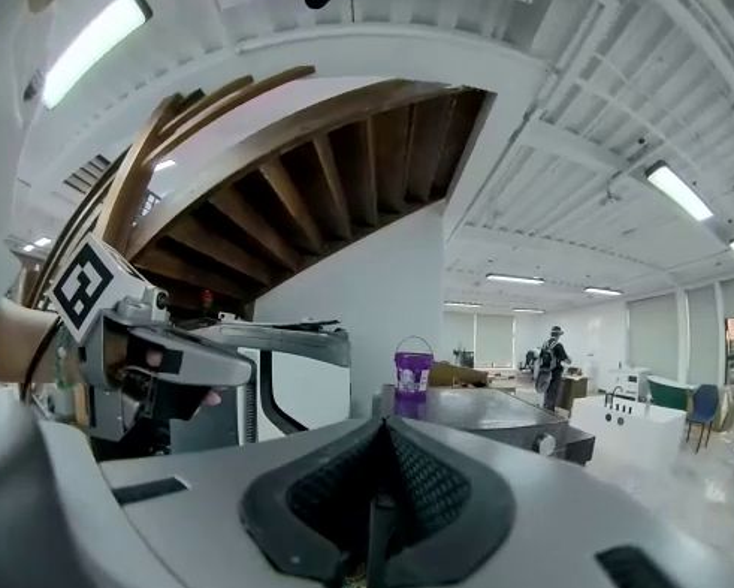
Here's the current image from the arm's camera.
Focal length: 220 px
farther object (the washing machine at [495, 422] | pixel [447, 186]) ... pixel [447, 186]
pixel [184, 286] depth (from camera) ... 1.5 m
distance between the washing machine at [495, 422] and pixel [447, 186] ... 2.1 m
